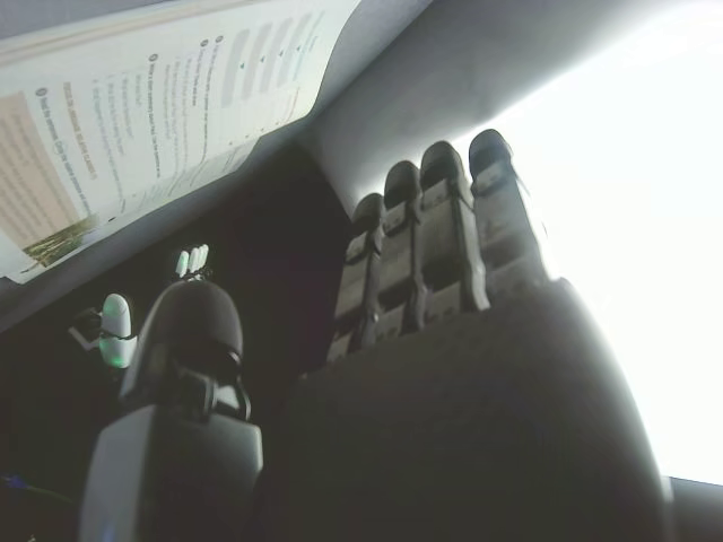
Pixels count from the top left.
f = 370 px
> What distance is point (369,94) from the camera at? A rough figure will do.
around 53 cm
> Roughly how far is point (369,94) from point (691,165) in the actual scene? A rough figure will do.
around 40 cm
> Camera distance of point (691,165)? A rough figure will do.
around 36 cm
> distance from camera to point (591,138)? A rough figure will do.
around 40 cm
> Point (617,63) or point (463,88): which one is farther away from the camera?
point (463,88)
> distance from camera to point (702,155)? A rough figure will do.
around 35 cm
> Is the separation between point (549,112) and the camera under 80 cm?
yes
